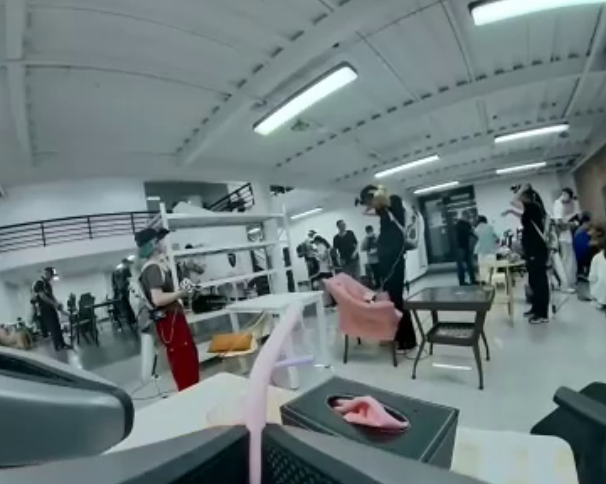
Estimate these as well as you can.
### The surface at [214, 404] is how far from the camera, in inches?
It's about 19.6 inches away.

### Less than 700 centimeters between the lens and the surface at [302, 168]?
Yes.

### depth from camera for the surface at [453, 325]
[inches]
Somewhere near 79.7 inches.

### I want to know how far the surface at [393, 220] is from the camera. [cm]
I'd say 250.0 centimeters.

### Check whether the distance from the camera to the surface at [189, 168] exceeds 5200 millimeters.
No.

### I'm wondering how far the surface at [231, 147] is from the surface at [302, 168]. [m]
Around 1.767 meters.

